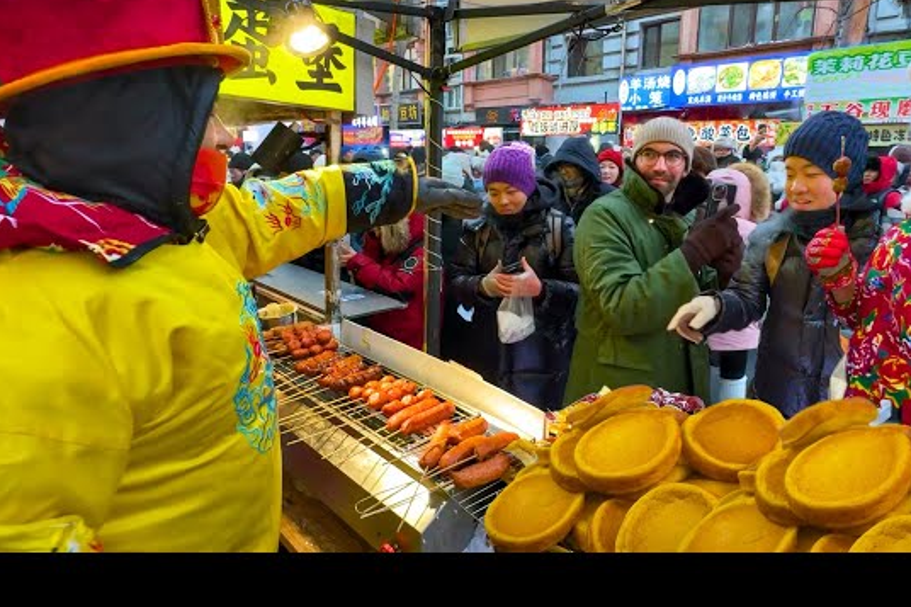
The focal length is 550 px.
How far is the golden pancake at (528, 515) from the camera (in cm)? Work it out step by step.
Edge pixels: (551, 472), (495, 549)
Actual size ≈ 23.9 cm
Size in the image = √((551 − 495)² + (549 − 472)²) = 95 px
Distance from the camera = focal length × actual size ÷ size in the image = 550 × 23.9 ÷ 95 = 138.4 cm
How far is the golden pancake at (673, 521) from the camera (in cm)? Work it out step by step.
Edge pixels: (615, 551), (718, 499)
Actual size ≈ 25.5 cm
Size in the image = √((718 − 615)² + (551 − 499)²) = 115 px
Distance from the camera = focal length × actual size ÷ size in the image = 550 × 25.5 ÷ 115 = 122.0 cm
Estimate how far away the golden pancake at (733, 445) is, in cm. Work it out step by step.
Edge pixels: (682, 440), (778, 440)
Actual size ≈ 23.6 cm
Size in the image = 778 − 682 = 96 px
Distance from the camera = focal length × actual size ÷ size in the image = 550 × 23.6 ÷ 96 = 135.2 cm
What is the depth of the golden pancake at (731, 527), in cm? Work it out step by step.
Edge pixels: (683, 541), (796, 540)
Actual size ≈ 22.7 cm
Size in the image = √((796 − 683)² + (541 − 540)²) = 113 px
Distance from the camera = focal length × actual size ÷ size in the image = 550 × 22.7 ÷ 113 = 110.5 cm
